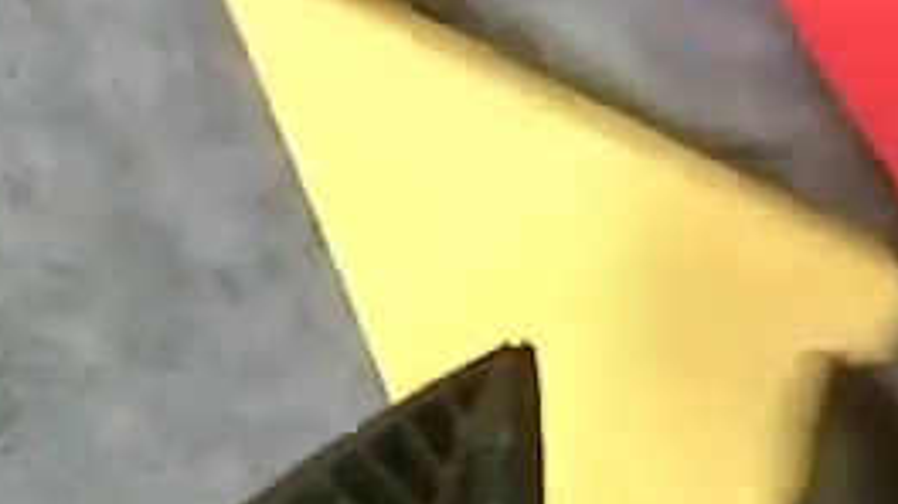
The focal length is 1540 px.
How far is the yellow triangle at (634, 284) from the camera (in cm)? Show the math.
Real size ≈ 4.2 cm
Opposite edges: (387, 386), (815, 211)
Size in the image = √((815 − 387)² + (386 − 211)²) = 462 px
Depth = focal length × real size / size in the image = 1540 × 4.2 / 462 = 14.0 cm
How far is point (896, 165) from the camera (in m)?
0.14
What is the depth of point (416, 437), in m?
0.11
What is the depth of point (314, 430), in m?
0.15
